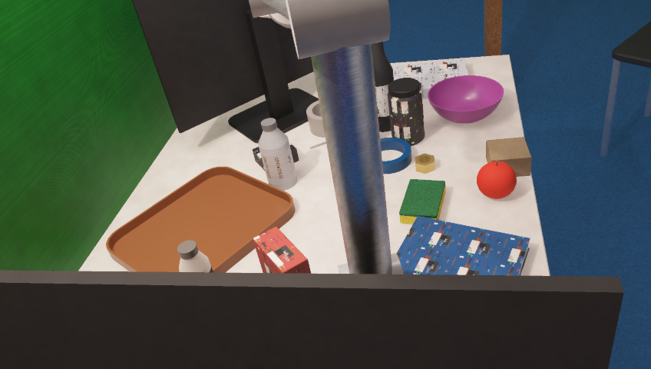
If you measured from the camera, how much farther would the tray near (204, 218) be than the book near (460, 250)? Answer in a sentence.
The tray near (204, 218) is 0.21 m farther back.
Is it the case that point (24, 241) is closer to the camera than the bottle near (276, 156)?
yes
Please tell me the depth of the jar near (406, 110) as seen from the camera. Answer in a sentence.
It's 1.20 m away.
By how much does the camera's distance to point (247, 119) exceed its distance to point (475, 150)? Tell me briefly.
0.24 m more distance.
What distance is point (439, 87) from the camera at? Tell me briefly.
Estimated at 1.35 m.
